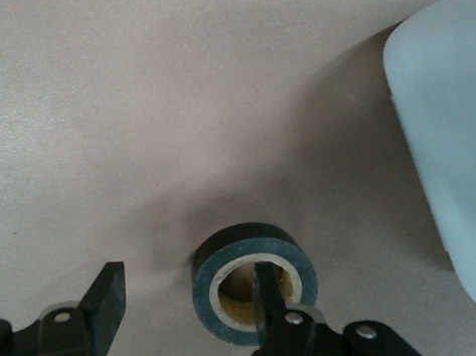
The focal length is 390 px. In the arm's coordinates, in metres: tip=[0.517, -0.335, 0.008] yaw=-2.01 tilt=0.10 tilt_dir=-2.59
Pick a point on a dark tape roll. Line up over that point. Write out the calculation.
Dark tape roll: pixel (219, 259)
Going straight down, the gripper lands at: (187, 300)
Gap right in the image: about 0.013 m
Gap up in the image: about 0.018 m
Image right, in the arm's axes = (cos(yaw), sin(yaw)) = (cos(-2.01), sin(-2.01)) = (-0.425, -0.905)
Image up, in the arm's axes = (-sin(yaw), cos(yaw)) = (0.905, -0.425)
Move = gap right * image right + gap up * image up = 0.013 * (-0.425, -0.905) + 0.018 * (0.905, -0.425) = (0.011, -0.019) m
Target = tip + move = (0.517, -0.335) + (0.011, -0.019) = (0.528, -0.354) m
Distance to move = sqrt(0.011^2 + (-0.019)^2) = 0.022 m
Lined up to begin with (within 0.02 m)? 0.022 >= 0.02, so no
